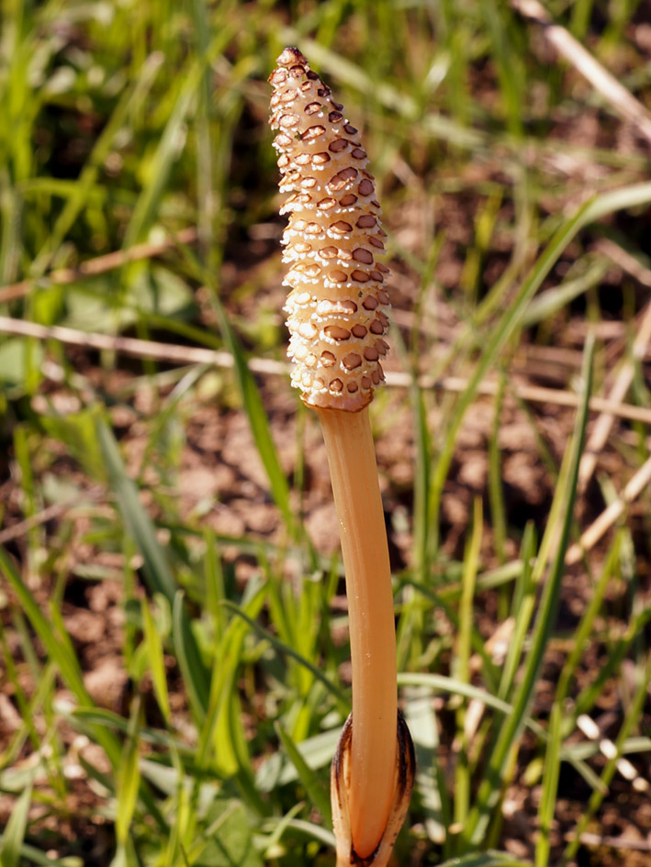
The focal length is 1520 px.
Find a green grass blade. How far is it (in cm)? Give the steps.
Location: (537, 634)
Edge pixels: (475, 843), (592, 340)
Size in pixels = √((592 - 475)² + (843 - 340)²) = 516 px
Real size ≈ 5.2 cm
Distance from the camera = focal length · real size / size in pixels = 1520 · 5.2 / 516 = 15.3 cm
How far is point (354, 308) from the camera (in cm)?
10.7
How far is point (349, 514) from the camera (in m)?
0.12
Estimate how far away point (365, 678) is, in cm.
11.9
